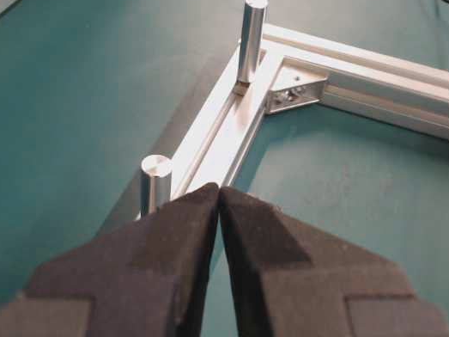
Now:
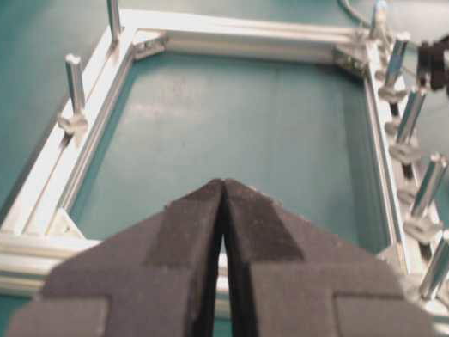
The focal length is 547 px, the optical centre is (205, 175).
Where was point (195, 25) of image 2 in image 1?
[379, 72]
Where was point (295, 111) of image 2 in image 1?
out of view
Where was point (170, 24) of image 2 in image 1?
[336, 61]
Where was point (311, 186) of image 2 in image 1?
out of view
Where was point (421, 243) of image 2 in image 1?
out of view
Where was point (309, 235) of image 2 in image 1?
on the gripper
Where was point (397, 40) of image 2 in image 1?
out of view
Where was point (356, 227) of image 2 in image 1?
out of view
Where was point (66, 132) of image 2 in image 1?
hidden
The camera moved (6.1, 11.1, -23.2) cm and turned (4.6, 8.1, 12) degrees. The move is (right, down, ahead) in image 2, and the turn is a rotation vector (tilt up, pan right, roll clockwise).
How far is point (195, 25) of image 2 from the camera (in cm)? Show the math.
In image 1: (379, 72)
Lens distortion: small
Corrected for the turn = (379, 72) rotated by (-4.6, -8.1, -12) degrees = (276, 95)
Shift in x = 276 - 195 = 81 px
Pixels from centre = 276 - 205 = 71 px
Depth = (focal length * move right - pixels from centre * move ahead) / shift = (547 * 6.1 - 71 * (-23.2)) / 81 = (3336.7 - (-1647.2)) / 81 = 4983.9 / 81 = 61.5 cm
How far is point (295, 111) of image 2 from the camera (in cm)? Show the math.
In image 1: out of view, so can't triangulate
Depth by eye: about 53.1 cm
